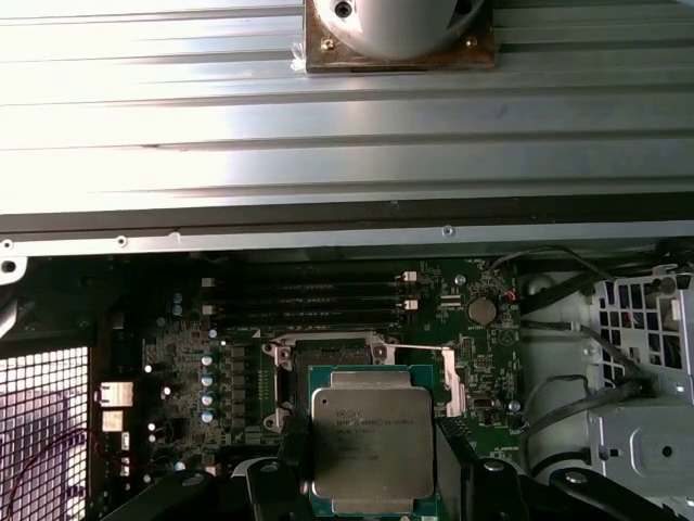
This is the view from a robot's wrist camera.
what is distance of pixel <118, 459> to the camera
In centimetres, please.
30.3

Straight-line distance, pixel <23, 43> to pixel <406, 295> in centimetres?
39.2

Compute the depth of pixel <370, 62> in camera coordinates. In centimetres, please.
35.1

From where this photo was taken, how far away is pixel <406, 295> in centimetres?
31.5

Please estimate how far pixel <308, 86> lies from pixel <118, 459>. In centimetres, please.
32.2

